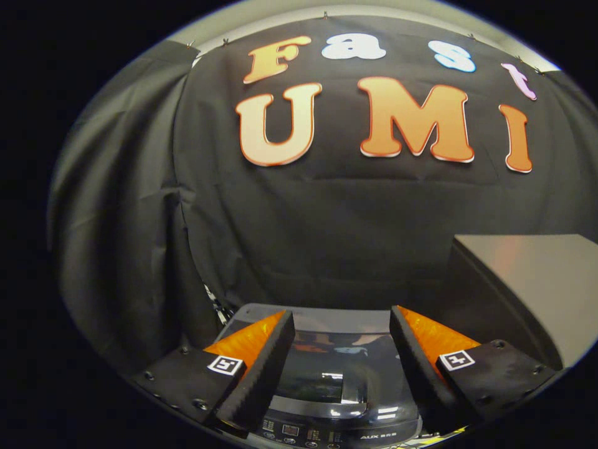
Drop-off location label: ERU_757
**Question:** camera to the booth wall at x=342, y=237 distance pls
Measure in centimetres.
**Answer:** 60.5 cm, roughly.

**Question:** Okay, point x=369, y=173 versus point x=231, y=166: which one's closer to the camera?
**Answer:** Point x=369, y=173 is closest.

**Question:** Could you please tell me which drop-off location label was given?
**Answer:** ERU_757

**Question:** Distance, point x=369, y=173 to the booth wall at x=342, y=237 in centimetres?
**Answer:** Around 23.4 cm.

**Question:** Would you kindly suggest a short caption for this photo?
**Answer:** "Fast UMI" lettering on a dark curtain

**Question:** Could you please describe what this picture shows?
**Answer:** A fisheye view shows two gripper fingers in front of a dark, glossy machine, with a grey box-like object to the right and a black curtain behind bearing letters that spell "Fast UMI".

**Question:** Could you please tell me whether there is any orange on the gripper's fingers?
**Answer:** Yes, there is.

